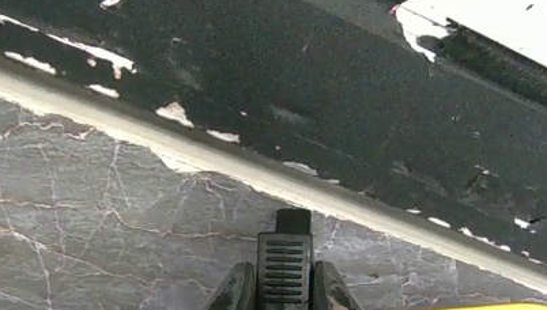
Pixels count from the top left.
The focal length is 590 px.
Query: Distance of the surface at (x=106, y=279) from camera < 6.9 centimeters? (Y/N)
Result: N
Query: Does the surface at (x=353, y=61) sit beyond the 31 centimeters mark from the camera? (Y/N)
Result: N
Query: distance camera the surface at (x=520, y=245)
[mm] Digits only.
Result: 159
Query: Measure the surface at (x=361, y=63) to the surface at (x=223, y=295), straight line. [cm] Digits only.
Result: 6.0
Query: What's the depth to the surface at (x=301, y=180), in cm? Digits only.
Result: 15.1
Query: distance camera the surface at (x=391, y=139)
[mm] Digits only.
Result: 144
